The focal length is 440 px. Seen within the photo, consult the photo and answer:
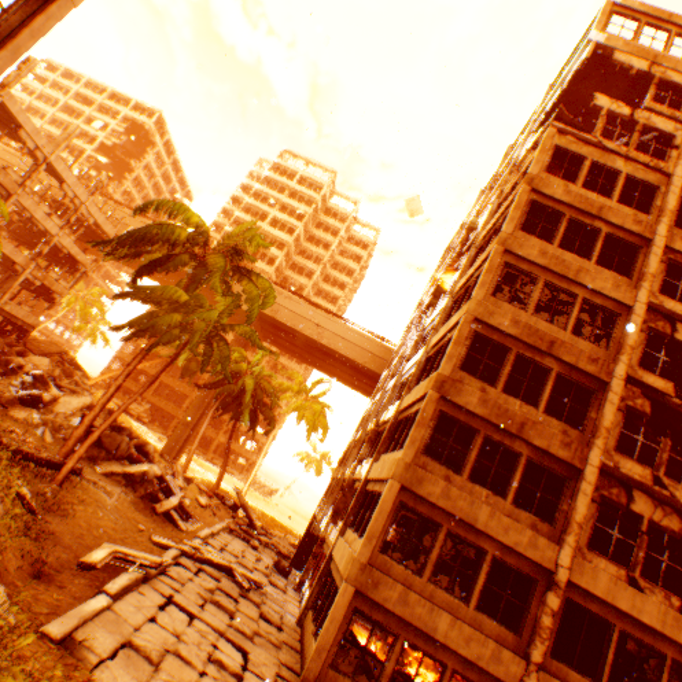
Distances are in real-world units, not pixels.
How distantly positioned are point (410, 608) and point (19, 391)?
21487mm

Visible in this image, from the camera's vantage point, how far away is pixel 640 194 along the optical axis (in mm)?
19053

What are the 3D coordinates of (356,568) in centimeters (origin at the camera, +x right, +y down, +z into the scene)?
(34, 623, 1274)

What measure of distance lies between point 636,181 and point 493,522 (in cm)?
1420

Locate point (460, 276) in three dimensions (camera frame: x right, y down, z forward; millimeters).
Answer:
(5559, -3155, 21228)

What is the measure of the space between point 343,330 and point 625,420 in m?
28.7

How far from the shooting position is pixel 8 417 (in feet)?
62.8

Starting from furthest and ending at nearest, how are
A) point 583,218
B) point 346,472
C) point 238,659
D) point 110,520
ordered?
1. point 346,472
2. point 583,218
3. point 110,520
4. point 238,659

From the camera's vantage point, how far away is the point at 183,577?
1419 cm

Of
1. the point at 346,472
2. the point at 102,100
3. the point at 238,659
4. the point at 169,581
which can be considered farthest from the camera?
the point at 102,100

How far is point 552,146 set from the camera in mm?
17899

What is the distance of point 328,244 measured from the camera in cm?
7420

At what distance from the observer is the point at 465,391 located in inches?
571

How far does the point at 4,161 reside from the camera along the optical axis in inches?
1813

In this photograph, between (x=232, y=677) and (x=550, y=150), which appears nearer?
(x=232, y=677)

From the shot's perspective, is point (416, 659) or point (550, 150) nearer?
point (550, 150)

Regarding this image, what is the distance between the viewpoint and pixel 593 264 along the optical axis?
16.5 m

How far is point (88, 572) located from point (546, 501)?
1883cm

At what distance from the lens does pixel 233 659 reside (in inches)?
440

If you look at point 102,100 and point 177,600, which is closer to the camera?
point 177,600

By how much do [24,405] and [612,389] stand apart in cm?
2593

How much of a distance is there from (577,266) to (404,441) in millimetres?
8707

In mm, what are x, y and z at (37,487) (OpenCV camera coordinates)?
(-9529, 4556, 13347)
